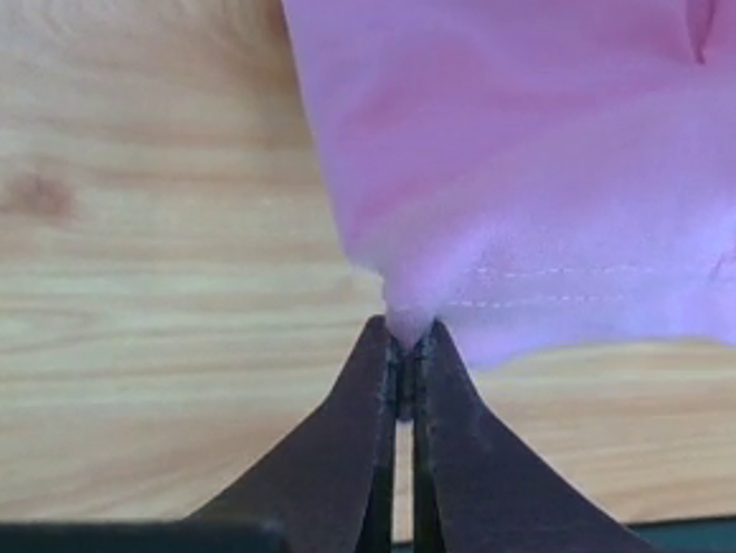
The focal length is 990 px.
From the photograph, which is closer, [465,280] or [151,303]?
[465,280]

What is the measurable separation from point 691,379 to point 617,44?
0.12m

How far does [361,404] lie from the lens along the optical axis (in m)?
0.11

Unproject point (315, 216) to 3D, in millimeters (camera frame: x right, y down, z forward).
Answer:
(-14, -16, 264)

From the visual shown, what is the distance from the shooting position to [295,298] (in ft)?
0.90

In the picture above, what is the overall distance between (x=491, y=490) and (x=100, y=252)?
192 mm

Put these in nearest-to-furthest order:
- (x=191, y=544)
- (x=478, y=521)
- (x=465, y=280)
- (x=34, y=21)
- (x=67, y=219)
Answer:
1. (x=191, y=544)
2. (x=478, y=521)
3. (x=465, y=280)
4. (x=34, y=21)
5. (x=67, y=219)

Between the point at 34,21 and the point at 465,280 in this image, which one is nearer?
the point at 465,280

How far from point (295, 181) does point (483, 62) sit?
0.194 ft

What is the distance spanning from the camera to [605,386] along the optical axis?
30.2 cm

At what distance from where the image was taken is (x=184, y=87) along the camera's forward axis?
0.24m

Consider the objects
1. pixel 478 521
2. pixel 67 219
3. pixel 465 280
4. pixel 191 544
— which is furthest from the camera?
pixel 67 219

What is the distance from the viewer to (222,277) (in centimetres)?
26.8

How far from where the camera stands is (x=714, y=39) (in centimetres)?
24.8

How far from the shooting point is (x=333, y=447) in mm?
99

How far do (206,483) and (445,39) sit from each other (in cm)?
14.6

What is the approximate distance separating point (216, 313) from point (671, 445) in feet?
0.50

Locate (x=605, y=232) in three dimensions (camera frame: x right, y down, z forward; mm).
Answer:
(37, -7, 153)

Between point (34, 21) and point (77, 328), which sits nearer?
point (34, 21)

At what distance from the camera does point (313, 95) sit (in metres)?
0.23

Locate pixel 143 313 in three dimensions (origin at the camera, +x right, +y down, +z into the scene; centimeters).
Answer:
(-6.0, 0.9, 26.8)

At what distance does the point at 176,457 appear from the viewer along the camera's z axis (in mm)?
289

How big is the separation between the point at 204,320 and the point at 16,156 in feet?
0.21
